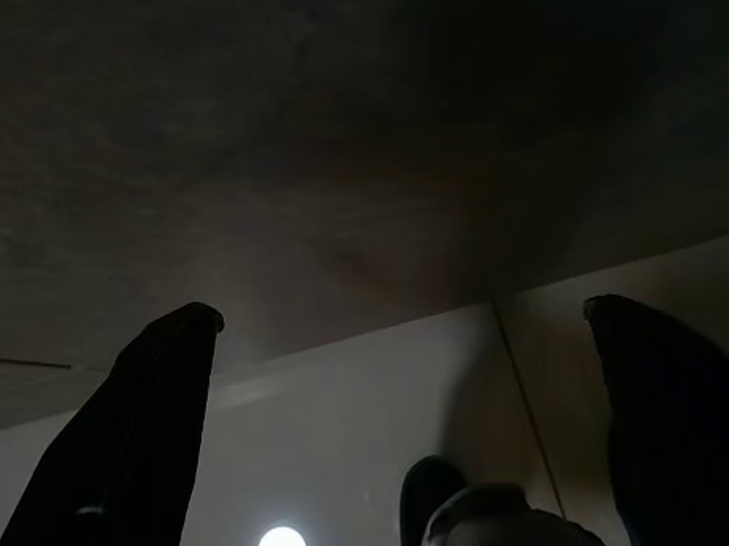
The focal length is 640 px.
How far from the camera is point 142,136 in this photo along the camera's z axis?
0.11 meters

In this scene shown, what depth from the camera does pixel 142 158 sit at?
118 millimetres

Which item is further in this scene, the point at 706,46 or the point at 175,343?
the point at 706,46

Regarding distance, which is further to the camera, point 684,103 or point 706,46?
point 684,103

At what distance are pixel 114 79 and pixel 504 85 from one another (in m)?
0.07

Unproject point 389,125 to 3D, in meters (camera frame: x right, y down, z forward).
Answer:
(0.005, -0.029, 0.126)

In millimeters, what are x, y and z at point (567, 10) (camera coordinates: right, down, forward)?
(32, -41, 99)

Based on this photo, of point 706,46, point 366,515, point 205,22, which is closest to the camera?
point 205,22

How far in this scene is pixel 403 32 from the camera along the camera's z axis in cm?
9.5

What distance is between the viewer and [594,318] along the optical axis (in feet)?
0.37

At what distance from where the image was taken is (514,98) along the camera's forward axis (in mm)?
127

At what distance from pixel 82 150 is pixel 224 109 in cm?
2.7

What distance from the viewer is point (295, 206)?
0.16 meters

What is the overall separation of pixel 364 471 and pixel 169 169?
560mm

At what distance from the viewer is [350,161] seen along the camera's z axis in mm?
140

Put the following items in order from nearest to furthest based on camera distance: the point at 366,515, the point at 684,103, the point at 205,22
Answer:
1. the point at 205,22
2. the point at 684,103
3. the point at 366,515

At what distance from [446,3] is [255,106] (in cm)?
3.7

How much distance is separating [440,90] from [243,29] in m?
0.04

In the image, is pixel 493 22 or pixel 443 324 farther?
pixel 443 324

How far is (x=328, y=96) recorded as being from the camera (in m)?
0.11

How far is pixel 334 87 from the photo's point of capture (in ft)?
0.35

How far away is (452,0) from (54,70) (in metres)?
0.06

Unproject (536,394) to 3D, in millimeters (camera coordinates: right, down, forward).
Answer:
(169, 118, 649)
